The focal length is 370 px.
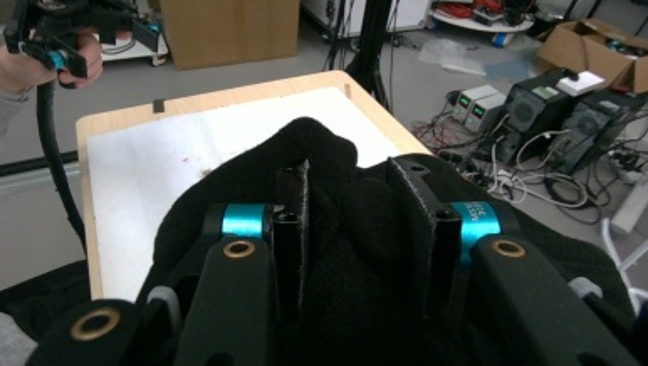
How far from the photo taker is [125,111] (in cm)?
70.5

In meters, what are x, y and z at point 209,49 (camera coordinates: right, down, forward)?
(-0.648, -0.751, 2.013)

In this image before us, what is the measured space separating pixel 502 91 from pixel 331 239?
2.53 metres

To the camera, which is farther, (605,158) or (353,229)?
(605,158)

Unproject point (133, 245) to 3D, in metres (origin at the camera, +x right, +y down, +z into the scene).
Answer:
(-0.254, 0.084, 0.479)

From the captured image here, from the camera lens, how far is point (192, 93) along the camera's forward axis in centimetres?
187.1

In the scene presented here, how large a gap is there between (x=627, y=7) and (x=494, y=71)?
110.2 centimetres

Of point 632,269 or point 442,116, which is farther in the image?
point 442,116

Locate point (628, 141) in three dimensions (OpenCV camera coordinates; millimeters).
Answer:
(1574, -213, 1924)

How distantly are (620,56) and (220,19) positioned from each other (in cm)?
225.5

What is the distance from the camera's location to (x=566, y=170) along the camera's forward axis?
5.655 ft

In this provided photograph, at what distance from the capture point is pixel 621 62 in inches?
82.76

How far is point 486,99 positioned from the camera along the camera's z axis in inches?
73.44

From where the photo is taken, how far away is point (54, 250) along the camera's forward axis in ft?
3.83

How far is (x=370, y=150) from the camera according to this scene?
67.4 centimetres

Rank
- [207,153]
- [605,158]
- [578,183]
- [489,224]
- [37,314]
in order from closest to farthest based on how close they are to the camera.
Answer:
[489,224]
[37,314]
[207,153]
[578,183]
[605,158]

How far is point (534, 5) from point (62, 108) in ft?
11.32

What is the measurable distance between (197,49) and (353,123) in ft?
5.23

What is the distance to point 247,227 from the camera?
0.08 m

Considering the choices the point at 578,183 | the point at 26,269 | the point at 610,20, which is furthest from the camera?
the point at 610,20

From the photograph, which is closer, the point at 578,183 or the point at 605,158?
the point at 578,183

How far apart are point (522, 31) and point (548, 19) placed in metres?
0.19

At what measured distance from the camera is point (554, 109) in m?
1.57
